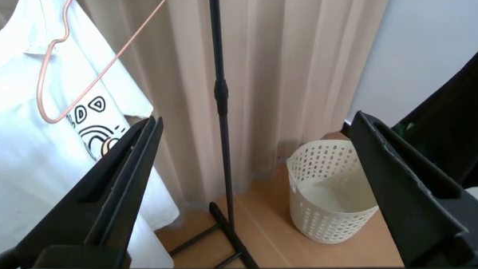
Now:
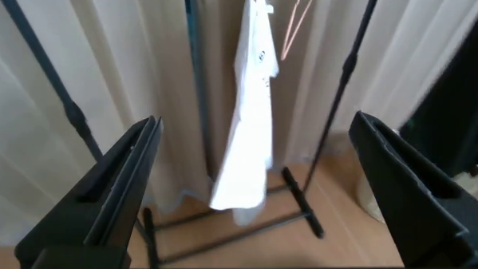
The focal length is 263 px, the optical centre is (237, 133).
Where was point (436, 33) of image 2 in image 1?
[325, 41]
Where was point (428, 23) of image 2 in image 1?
[313, 32]
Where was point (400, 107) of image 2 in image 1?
[317, 116]
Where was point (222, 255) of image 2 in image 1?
out of view
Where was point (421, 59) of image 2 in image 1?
[319, 67]
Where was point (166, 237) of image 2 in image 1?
out of view
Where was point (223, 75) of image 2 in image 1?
hidden
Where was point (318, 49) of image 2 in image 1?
[203, 75]
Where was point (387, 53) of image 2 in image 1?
[279, 67]
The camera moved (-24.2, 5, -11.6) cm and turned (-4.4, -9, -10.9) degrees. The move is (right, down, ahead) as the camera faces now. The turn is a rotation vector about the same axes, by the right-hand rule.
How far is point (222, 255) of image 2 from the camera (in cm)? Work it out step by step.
Match in image 1: out of view, so can't triangulate
Depth ~ 118.1 cm
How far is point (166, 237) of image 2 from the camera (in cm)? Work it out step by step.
Match in image 1: out of view, so can't triangulate
Depth ~ 122.9 cm
